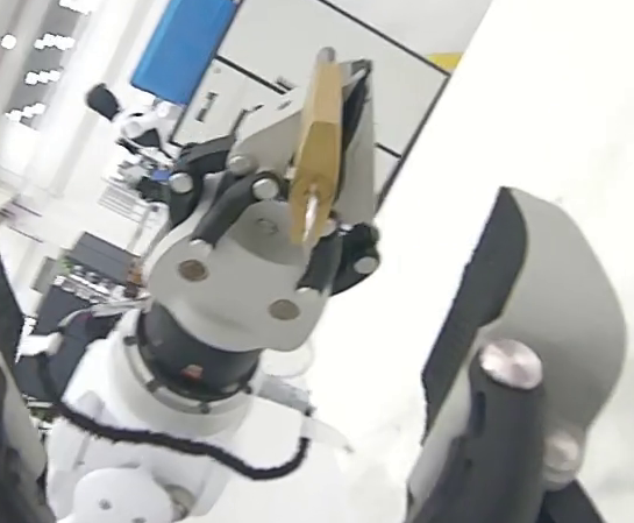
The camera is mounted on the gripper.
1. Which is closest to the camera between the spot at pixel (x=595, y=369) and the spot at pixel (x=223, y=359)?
spot at pixel (x=595, y=369)
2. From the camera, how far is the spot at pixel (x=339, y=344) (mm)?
574
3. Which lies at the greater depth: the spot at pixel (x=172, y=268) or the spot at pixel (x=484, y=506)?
spot at pixel (x=172, y=268)
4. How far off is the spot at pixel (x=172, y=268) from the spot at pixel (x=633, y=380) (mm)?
213
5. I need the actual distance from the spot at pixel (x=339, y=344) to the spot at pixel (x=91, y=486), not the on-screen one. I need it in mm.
323
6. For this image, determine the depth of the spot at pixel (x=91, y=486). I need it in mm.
284
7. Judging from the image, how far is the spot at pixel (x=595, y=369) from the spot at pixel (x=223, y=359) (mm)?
188
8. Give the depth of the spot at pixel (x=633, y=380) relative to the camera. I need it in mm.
285
